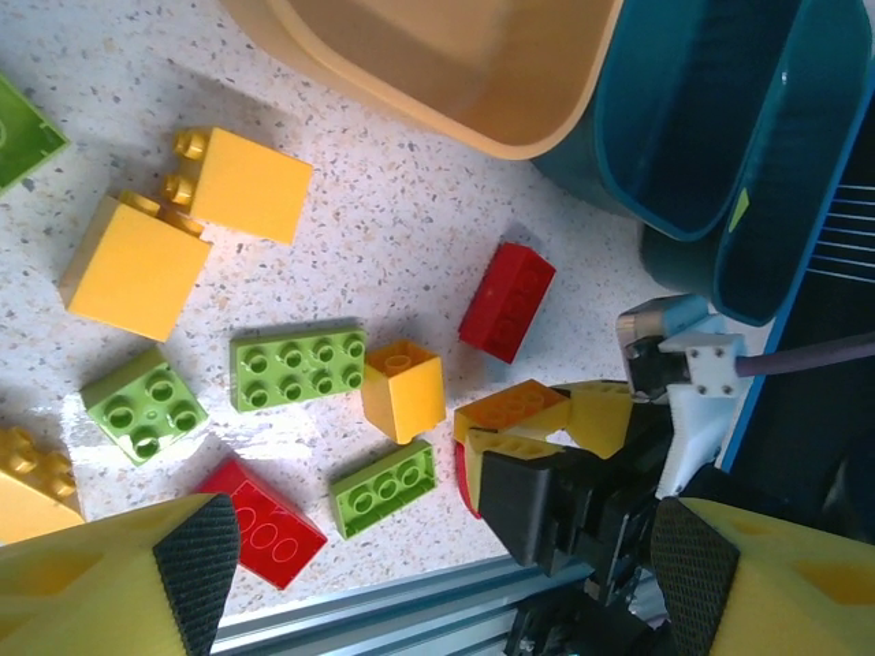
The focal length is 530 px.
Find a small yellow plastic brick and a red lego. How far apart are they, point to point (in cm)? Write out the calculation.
Small yellow plastic brick: pixel (402, 390), depth: about 26.0 cm
Red lego: pixel (280, 540), depth: about 25.1 cm
Gap in the image plane: about 9.1 cm
Depth gap = 26.0 - 25.1 = 0.9 cm
Total distance = sqrt(gap in the image plane^2 + depth gap^2) = sqrt(9.1^2 + 0.9^2) = 9.1 cm
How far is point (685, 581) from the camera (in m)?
0.08
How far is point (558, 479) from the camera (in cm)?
22.5
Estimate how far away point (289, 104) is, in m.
0.22
